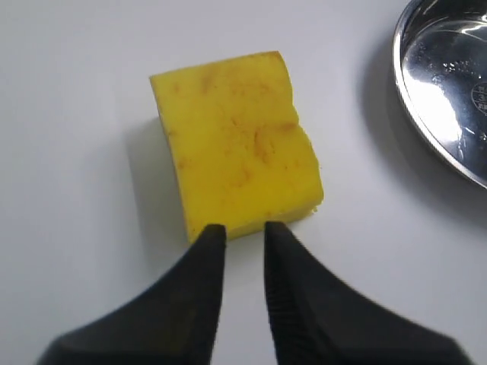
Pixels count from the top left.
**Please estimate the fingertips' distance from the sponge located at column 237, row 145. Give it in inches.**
~6 inches

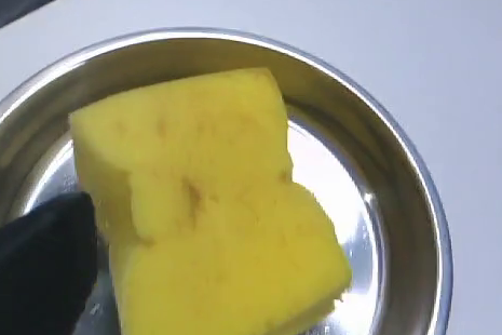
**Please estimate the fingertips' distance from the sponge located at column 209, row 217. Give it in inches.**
~5 inches

